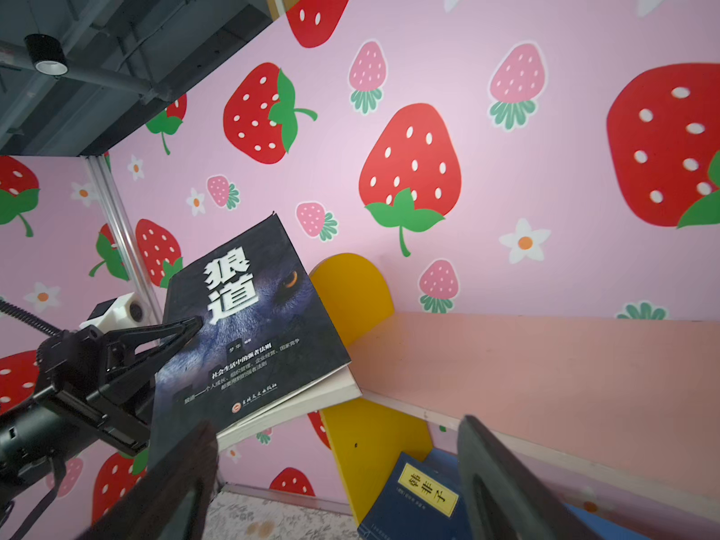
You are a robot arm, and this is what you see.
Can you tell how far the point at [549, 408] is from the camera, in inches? 10.1
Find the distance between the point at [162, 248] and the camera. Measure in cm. 77.7
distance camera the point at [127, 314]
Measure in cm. 29.5
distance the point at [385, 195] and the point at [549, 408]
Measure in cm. 37.4
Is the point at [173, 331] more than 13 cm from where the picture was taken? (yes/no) Yes.
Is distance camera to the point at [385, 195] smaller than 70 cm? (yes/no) Yes.
